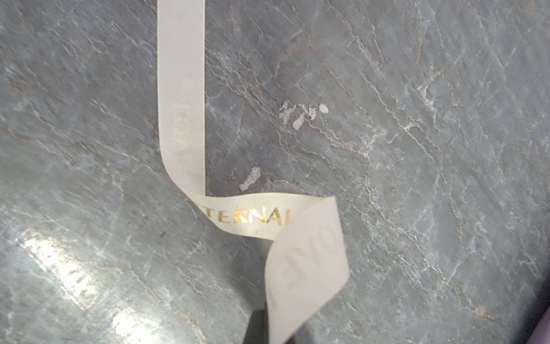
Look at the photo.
Depth order question: does the point at <122, 65> come after the point at <309, 180> going away from the camera?
Answer:
No
distance the point at <280, 135> and the point at <65, 198>
Use centimeters.
Answer:
Close to 12.4 centimetres.
distance camera the point at <158, 164>
Use centimeters.
Answer:
The camera is 14.8 centimetres from the point at <158, 164>.
Determine whether the point at <346, 223> is positioned at a distance of less than 9 centimetres from the camera.
Answer:
No
what is distance of the point at <280, 135> to the camera
Use centimeters.
Answer:
Somewhere near 17.6 centimetres.
What's the distance to the point at <141, 51> from the camera position (centimeters)?
Answer:
The depth is 14.1 centimetres.
